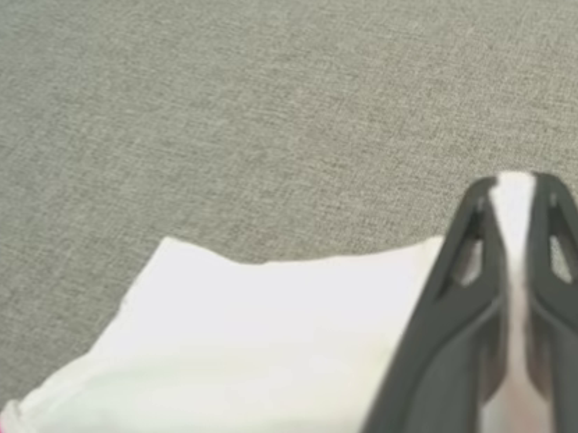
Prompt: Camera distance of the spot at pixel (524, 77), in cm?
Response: Approx. 23.0 centimetres.

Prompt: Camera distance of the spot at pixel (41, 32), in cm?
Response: Approx. 31.0 centimetres.

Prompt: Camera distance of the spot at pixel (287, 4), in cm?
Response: Approx. 28.7 centimetres.

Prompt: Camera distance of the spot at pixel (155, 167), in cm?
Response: Approx. 25.1 centimetres.

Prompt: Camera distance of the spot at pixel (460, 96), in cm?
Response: Approx. 23.2 centimetres.

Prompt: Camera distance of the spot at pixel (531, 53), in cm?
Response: Approx. 23.6 centimetres.

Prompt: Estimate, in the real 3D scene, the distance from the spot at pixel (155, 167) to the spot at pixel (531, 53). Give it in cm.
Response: Approx. 13.7 centimetres.

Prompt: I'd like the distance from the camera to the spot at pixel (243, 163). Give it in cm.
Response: Approx. 24.1 centimetres.

